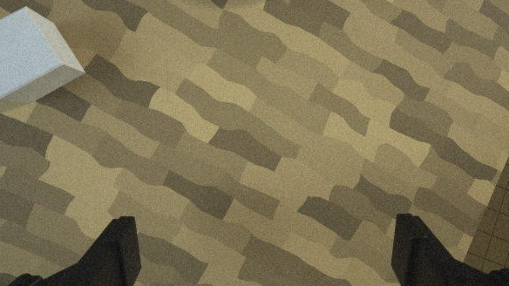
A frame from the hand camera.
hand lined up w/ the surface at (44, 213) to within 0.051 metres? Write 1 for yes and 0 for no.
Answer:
0
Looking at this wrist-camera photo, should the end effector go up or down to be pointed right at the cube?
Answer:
Go up to aim at the cube.
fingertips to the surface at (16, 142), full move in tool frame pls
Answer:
Head 0.12 metres to the left, 0.03 metres up and 0.04 metres forward.
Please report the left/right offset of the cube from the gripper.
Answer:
Approximately 0.10 metres to the left.
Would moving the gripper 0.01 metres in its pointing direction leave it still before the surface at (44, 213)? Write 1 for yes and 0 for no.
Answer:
1
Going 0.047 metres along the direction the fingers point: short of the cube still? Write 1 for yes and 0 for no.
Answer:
0
